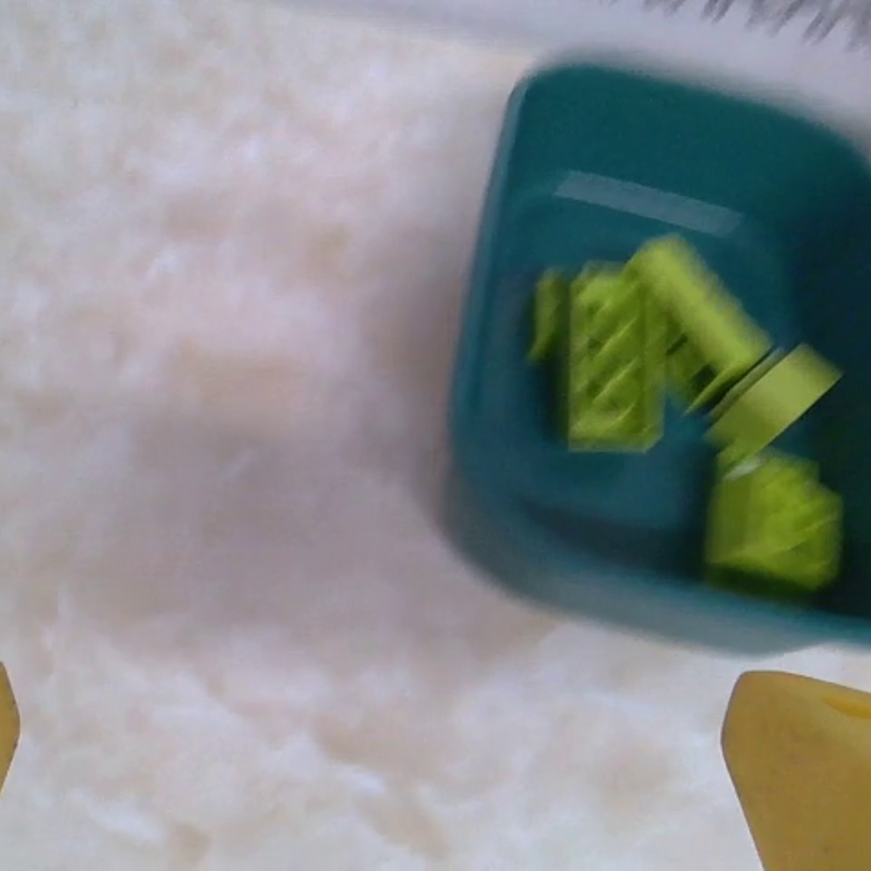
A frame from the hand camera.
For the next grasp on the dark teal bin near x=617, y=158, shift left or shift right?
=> right
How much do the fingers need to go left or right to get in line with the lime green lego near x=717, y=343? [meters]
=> 0.134 m right
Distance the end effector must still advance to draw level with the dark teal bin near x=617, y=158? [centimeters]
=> 28.6 cm
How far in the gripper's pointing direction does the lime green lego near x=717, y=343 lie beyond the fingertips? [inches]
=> 7.7 in
